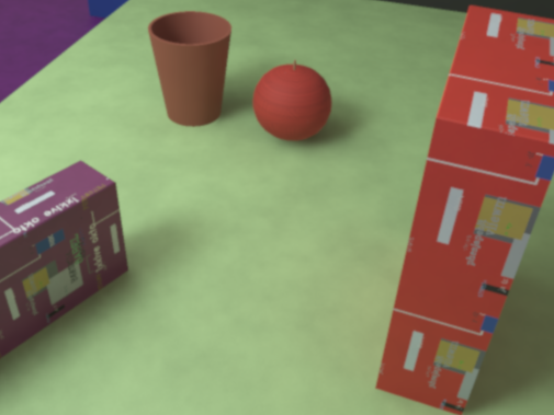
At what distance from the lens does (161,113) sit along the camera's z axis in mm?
660

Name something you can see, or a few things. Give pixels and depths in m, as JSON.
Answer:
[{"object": "cup", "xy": [191, 64], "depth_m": 0.585}, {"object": "box", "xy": [475, 204], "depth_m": 0.299}]

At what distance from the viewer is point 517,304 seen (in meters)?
0.472

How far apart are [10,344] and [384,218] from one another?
0.306m

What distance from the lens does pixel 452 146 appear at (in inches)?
11.16

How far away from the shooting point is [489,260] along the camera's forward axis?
0.316 m

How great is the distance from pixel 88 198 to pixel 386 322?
0.744 feet

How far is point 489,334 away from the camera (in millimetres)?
348

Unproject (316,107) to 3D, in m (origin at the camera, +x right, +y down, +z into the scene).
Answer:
(0.038, -0.095, 0.586)

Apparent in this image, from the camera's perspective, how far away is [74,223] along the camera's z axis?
41.6cm

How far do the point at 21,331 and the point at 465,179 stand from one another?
1.004 ft

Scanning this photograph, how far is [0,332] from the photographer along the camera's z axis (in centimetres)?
41.0

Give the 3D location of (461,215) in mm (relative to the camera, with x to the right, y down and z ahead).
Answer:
(91, 4, 305)

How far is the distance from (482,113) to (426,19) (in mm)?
661

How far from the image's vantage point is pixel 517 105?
0.945ft
